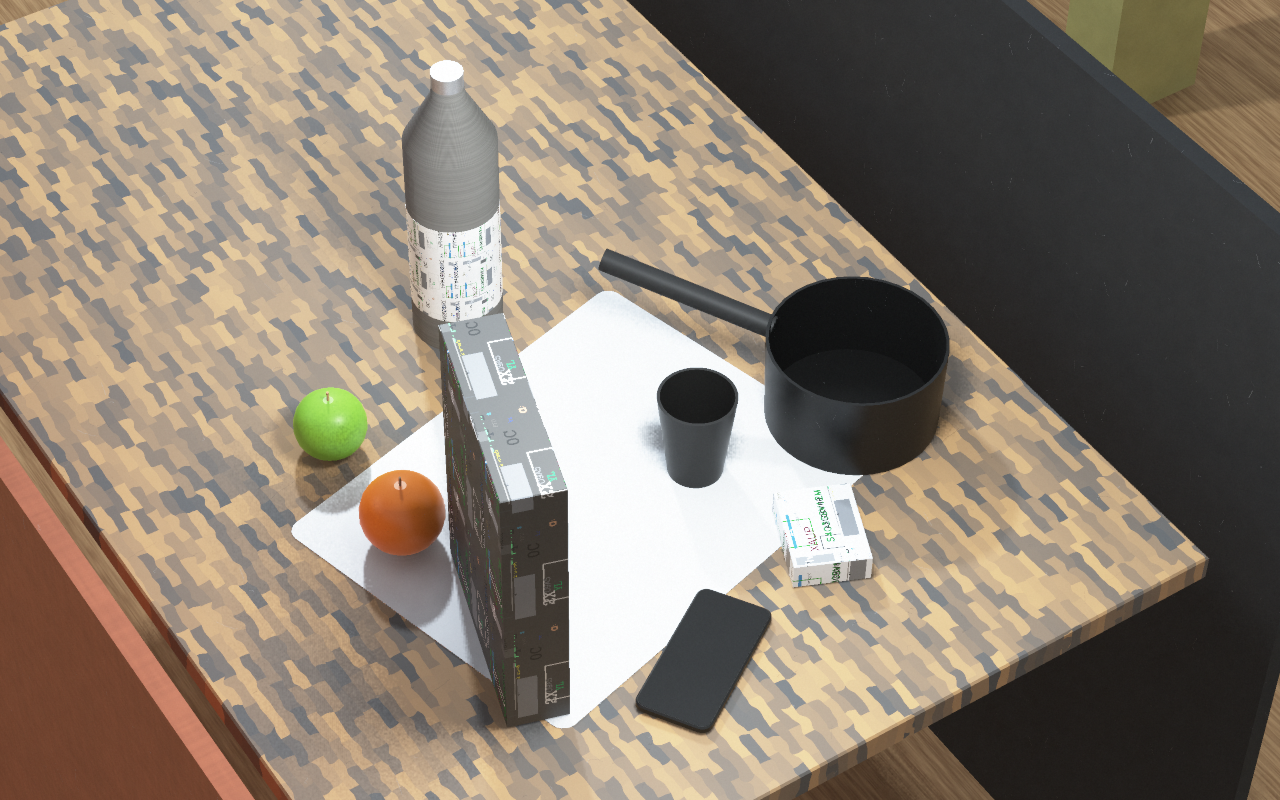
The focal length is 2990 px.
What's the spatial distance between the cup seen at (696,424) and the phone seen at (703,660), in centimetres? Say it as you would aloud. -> Twenty-two centimetres.
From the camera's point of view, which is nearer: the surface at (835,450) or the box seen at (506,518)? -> The box seen at (506,518).
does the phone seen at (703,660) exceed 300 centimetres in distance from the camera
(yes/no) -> No.
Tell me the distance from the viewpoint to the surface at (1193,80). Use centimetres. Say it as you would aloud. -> Four hundred forty-two centimetres.
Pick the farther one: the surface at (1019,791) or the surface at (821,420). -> The surface at (1019,791).
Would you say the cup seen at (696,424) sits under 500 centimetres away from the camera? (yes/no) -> Yes.
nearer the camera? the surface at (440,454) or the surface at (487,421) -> The surface at (487,421).
